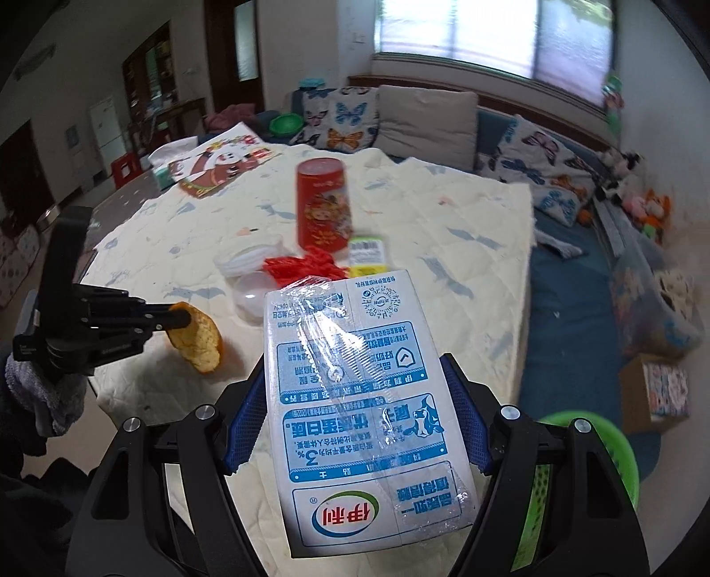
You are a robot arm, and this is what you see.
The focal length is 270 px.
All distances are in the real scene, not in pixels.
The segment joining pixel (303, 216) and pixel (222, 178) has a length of thirty-eight centimetres.
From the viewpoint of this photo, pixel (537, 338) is sixty centimetres away.
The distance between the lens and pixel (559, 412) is forty-six centimetres.
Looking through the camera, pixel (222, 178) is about fifty-five centimetres away.
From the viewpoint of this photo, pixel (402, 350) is ten centimetres away.
